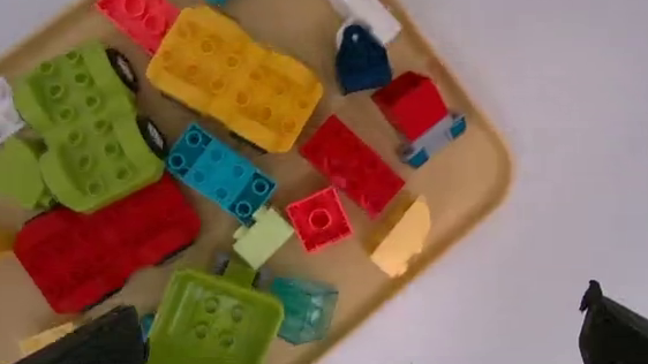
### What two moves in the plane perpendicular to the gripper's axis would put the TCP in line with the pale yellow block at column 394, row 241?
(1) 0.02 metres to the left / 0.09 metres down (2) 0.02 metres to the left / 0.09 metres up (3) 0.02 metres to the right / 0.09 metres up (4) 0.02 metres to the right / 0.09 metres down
(4)

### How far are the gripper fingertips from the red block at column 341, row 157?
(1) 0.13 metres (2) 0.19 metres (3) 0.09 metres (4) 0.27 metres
(2)

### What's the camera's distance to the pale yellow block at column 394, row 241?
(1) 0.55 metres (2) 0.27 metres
(2)

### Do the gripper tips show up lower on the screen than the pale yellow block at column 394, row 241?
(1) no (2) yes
(2)

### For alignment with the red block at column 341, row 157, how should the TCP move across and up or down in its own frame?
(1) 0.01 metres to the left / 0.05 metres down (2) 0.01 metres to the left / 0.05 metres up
(1)

